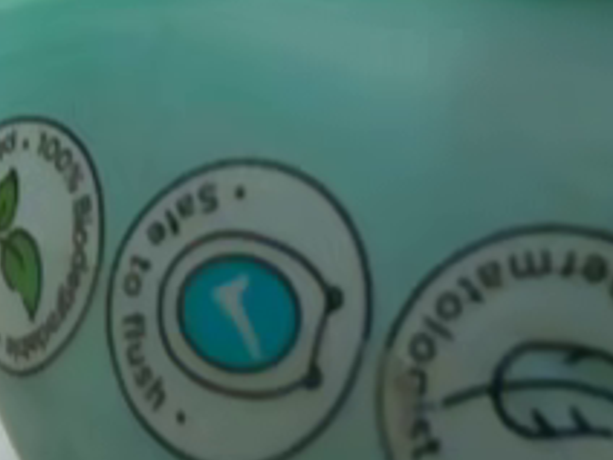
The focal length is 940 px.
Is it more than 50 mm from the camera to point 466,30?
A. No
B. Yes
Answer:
B. Yes
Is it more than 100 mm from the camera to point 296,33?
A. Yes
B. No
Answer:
B. No
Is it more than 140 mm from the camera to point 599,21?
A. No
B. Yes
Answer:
A. No
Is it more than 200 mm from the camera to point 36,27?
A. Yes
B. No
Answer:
B. No
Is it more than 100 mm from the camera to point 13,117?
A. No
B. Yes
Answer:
A. No
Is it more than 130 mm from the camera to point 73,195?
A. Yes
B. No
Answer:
B. No
